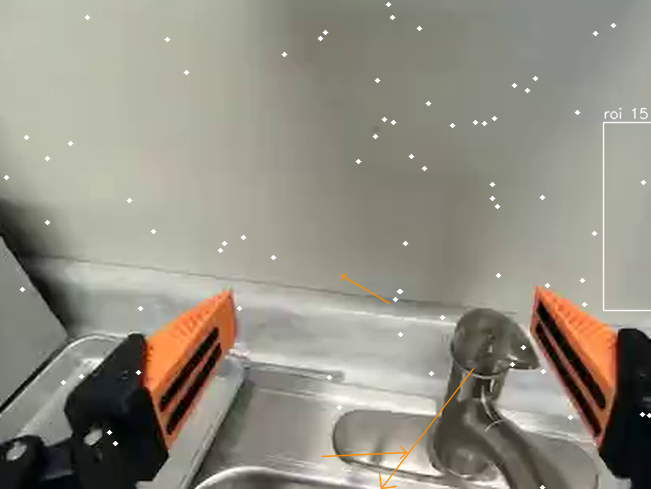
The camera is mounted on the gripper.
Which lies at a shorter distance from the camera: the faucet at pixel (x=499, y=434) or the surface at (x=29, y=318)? faucet at pixel (x=499, y=434)
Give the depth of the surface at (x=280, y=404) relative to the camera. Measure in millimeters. 457
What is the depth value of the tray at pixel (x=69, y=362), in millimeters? 524
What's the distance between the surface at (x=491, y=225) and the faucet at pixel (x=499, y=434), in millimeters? 177
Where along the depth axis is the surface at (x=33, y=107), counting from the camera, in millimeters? 403
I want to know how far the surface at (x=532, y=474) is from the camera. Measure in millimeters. 199
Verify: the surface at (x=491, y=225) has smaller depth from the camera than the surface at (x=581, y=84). nope
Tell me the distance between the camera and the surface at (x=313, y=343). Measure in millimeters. 473
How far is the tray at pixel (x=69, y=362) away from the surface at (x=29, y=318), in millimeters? 85
